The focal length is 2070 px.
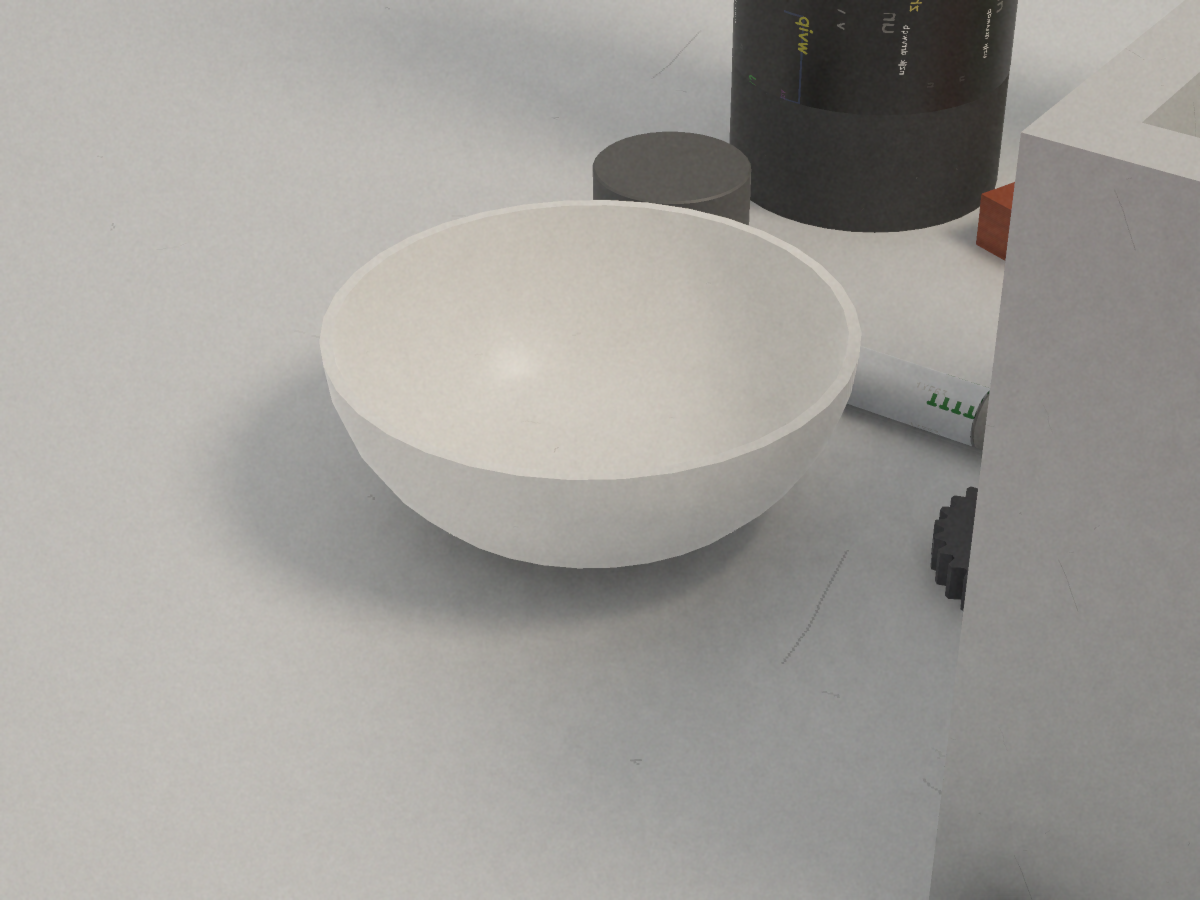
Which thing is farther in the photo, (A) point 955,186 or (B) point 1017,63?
(B) point 1017,63

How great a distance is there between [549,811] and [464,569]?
0.087 m

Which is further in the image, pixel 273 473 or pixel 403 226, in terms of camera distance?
pixel 403 226

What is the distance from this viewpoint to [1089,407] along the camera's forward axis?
0.334 metres

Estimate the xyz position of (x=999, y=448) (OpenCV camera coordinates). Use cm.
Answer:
(6.7, 0.0, 34.9)

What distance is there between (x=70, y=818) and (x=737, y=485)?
16.1 cm

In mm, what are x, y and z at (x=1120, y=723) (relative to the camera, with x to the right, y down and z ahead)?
(91, 48, 362)

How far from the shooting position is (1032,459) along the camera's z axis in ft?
1.135

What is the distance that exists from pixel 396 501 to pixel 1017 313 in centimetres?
23.2

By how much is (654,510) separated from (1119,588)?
13.4 centimetres

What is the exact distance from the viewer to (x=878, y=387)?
552 mm

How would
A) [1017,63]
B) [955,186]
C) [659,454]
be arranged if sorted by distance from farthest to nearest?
[1017,63] → [955,186] → [659,454]

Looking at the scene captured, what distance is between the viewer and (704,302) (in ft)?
1.825

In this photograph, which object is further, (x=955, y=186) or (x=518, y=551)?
(x=955, y=186)

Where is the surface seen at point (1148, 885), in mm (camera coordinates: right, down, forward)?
(99, 79, 376)

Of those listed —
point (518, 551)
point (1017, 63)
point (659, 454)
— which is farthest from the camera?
point (1017, 63)

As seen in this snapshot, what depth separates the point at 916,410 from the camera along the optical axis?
1.795ft

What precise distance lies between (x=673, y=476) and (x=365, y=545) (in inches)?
3.86

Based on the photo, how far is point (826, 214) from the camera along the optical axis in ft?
2.122

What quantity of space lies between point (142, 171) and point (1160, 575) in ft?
1.429

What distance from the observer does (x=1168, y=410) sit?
32.6 cm

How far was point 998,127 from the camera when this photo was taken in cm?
65.4

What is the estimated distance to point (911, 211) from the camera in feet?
2.114
